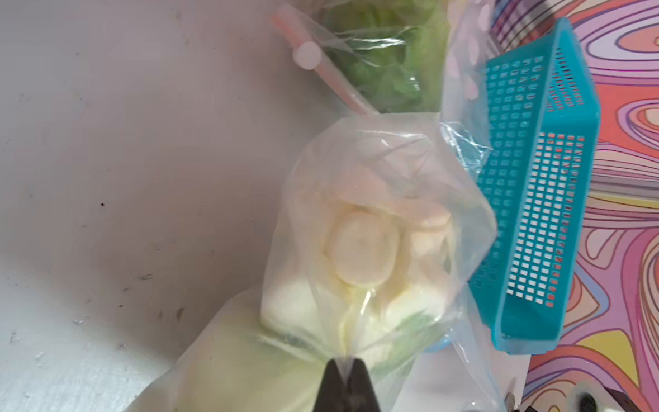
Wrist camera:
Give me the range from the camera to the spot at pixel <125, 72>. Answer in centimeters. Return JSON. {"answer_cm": 20.9}
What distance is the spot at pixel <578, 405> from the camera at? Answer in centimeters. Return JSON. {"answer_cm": 33.5}
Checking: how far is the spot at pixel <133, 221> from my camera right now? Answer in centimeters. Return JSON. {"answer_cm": 22.6}
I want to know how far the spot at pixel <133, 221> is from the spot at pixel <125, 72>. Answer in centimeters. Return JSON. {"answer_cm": 8.0}
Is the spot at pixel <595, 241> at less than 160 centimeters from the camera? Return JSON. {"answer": true}
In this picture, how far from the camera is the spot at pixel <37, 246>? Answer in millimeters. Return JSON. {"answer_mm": 198}
